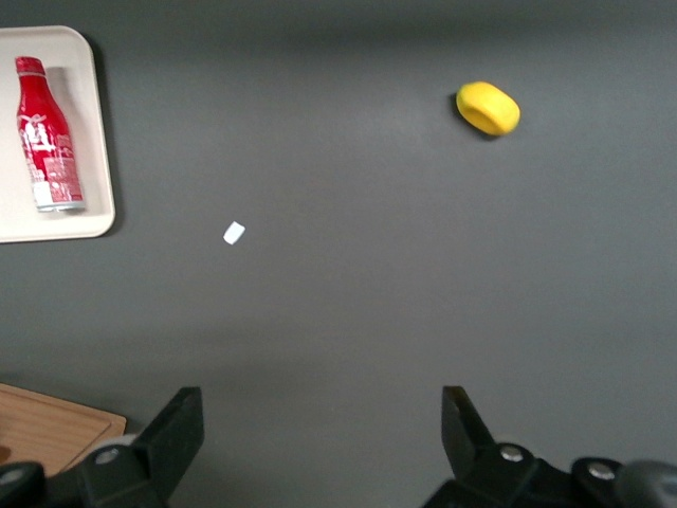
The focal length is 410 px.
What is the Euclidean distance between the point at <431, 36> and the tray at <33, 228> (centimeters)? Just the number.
59.7
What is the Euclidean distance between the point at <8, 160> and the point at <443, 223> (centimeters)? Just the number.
59.6
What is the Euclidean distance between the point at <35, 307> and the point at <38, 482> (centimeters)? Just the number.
59.2
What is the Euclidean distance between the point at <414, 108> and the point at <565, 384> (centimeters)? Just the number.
46.1
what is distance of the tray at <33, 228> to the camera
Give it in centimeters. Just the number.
55.1
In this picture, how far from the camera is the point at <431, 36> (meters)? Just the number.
0.537
